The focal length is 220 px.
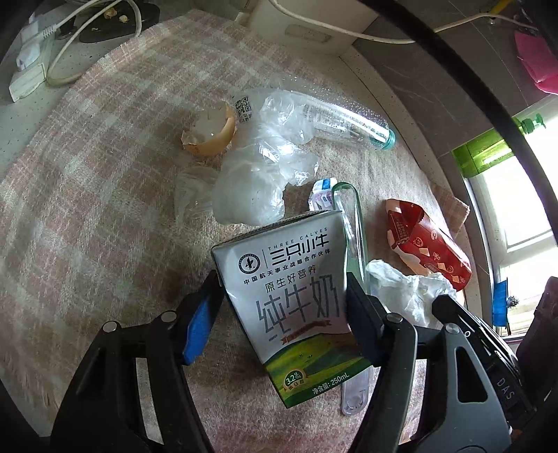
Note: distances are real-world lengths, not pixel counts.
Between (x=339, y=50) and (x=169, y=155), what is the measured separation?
18.25 inches

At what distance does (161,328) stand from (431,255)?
0.23 meters

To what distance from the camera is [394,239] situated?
21.3cm

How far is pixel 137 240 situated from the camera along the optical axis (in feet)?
0.37

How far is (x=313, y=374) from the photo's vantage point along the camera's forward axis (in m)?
0.10

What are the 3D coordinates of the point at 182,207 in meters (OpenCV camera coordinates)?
(-0.065, -0.008, 0.134)

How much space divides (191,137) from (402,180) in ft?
1.03

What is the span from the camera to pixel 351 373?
0.310 ft

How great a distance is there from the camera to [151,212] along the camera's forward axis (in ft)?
0.40

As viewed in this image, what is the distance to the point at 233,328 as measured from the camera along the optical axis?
127 millimetres

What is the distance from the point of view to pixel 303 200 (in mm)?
187

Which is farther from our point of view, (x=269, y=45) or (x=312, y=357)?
(x=269, y=45)

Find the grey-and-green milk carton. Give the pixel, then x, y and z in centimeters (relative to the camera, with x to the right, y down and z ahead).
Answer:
[296,307], at (0.8, 4.2, 9.9)

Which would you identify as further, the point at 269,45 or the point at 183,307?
the point at 269,45

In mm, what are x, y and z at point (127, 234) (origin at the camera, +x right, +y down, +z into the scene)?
(-96, 9, 110)

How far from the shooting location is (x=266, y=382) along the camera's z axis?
0.403ft

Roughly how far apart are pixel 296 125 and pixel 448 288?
16.5cm

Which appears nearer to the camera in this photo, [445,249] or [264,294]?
[264,294]
